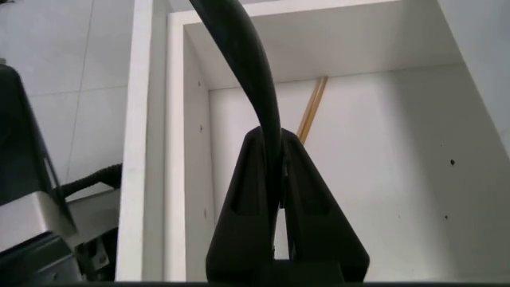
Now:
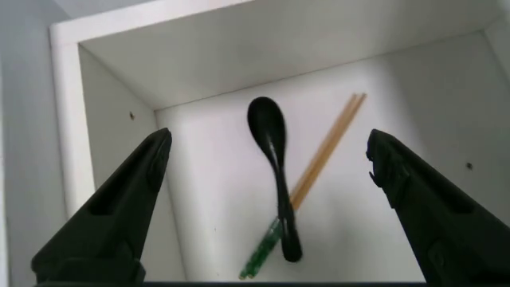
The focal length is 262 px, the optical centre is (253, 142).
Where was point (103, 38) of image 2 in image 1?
[196, 25]
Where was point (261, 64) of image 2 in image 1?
[296, 63]
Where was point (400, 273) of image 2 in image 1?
[385, 236]
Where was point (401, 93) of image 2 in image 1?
[402, 101]
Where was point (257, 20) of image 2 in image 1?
[299, 28]
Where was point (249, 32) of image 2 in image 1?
[291, 36]
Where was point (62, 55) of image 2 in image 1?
[169, 32]
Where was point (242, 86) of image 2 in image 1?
[278, 80]
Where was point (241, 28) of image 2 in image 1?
[286, 32]
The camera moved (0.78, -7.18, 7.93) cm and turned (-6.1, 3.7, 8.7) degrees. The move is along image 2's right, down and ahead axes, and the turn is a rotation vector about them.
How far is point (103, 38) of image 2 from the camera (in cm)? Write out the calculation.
Match in image 1: (196, 25)
Lens distortion: small
Corrected for the turn = (196, 25) rotated by (6.1, -3.7, -8.7) degrees = (154, -1)
Shift in x = 154 - 103 = 51 px
Pixels from centre = 154 - 253 = -99 px
Depth = (focal length * move right - pixels from centre * move ahead) / shift = (262 * 0.78 - (-99) * 7.93) / 51 = (204.36 - (-785.07)) / 51 = 989.43 / 51 = 19.4 cm
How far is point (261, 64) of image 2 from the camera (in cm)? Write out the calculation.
Match in image 1: (296, 63)
Lens distortion: small
Corrected for the turn = (296, 63) rotated by (6.1, -3.7, -8.7) degrees = (265, 28)
Shift in y = 28 - 64 = -36 px
Pixels from centre = 28 - 142 = -114 px
Depth = (focal length * move down - pixels from centre * move ahead) / shift = (262 * (-7.18) - (-114) * 7.93) / (-36) = (-1881.16 - (-904.02)) / (-36) = -977.14 / (-36) = 27.1 cm
